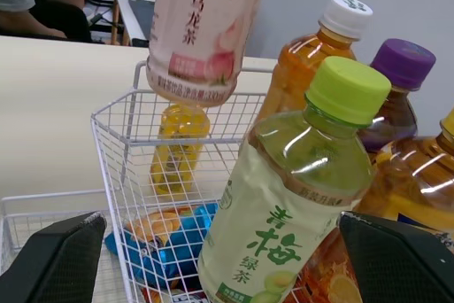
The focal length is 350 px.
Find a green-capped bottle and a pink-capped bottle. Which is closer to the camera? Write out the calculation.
Green-capped bottle: pixel (301, 171), depth: about 14.8 cm
Pink-capped bottle: pixel (205, 13), depth: about 19.4 cm
Compare the depths: 14.8 < 19.4
Closer: green-capped bottle
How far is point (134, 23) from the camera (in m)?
1.11
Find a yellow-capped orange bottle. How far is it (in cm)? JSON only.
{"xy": [347, 16], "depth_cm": 21.8}
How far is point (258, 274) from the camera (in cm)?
18.8
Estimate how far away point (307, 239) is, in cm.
16.6
